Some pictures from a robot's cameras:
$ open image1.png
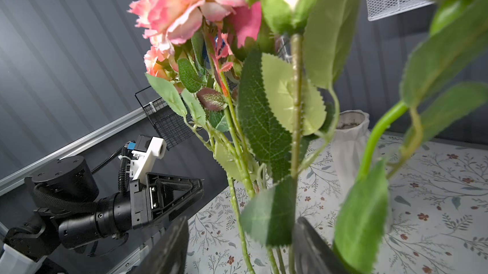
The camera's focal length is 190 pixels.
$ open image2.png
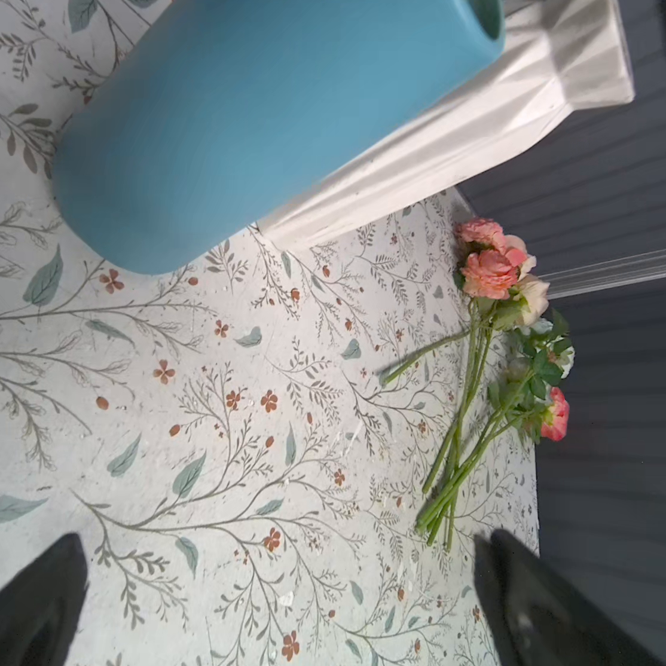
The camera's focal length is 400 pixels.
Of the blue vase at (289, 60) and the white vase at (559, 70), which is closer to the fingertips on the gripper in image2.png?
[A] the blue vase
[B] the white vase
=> [A]
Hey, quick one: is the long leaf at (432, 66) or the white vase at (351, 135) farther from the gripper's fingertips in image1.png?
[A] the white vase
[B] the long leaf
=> [A]
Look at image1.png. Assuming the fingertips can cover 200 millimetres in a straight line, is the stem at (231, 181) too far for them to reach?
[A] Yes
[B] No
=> [B]
